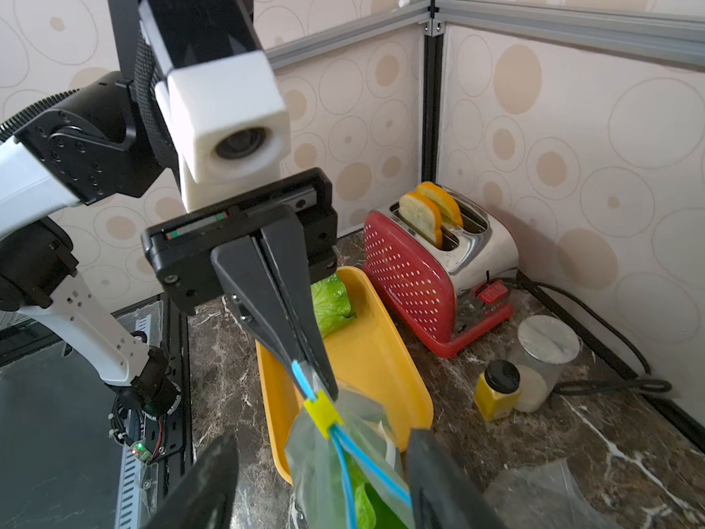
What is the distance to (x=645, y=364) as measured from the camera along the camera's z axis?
55.8 cm

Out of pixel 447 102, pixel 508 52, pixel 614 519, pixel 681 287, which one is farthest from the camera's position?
pixel 447 102

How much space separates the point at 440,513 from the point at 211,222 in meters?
0.140

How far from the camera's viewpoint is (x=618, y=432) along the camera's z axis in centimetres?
50.8

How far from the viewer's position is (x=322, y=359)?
5.49 inches

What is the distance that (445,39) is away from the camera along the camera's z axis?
70.9 centimetres

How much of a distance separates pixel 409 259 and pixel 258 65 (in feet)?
1.537

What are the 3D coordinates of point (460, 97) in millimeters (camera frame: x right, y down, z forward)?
(233, -342, 733)

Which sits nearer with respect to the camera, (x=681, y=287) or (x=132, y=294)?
(x=681, y=287)

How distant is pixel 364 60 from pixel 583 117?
1.370 feet

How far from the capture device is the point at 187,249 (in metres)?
0.143

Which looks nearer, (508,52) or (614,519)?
(614,519)

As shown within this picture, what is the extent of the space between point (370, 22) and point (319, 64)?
11.9 cm

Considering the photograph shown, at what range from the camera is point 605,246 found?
1.860ft

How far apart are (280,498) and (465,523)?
528 millimetres

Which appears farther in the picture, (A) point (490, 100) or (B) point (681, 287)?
(A) point (490, 100)

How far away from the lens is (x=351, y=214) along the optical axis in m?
0.926

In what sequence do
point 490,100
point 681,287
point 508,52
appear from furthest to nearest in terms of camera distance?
point 490,100 > point 508,52 > point 681,287

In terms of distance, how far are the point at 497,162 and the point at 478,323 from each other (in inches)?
12.93

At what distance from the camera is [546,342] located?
0.445m

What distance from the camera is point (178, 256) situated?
0.462 ft

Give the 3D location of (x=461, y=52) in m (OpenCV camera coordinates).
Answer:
(0.219, -0.404, 0.684)

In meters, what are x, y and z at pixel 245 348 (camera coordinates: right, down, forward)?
(-0.235, 0.169, 0.672)
